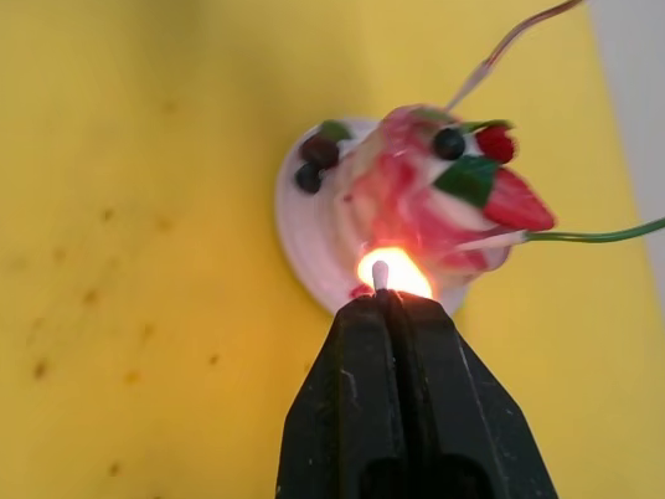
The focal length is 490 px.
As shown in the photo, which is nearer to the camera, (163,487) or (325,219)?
(163,487)

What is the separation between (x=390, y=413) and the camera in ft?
0.205

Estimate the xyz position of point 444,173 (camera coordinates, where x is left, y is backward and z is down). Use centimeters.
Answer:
(-4.5, -19.5, -3.1)

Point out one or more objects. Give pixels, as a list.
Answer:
- short dark match (380, 272)

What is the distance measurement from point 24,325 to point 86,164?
0.226 feet

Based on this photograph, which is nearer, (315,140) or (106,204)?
(106,204)

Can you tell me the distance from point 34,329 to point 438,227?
0.158 metres

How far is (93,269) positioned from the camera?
191 mm

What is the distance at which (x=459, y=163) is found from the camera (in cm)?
19.6

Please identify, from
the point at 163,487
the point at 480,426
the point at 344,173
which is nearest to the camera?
the point at 480,426

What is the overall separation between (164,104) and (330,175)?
3.32 inches

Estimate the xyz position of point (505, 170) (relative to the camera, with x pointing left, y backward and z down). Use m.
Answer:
(-0.072, -0.199, -0.033)

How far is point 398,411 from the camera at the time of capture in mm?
64

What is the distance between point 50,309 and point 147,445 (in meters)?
0.062

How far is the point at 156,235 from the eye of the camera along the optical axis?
0.207m

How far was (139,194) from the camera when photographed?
0.209 metres

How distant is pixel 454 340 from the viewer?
74 mm

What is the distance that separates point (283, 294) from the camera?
0.228 m
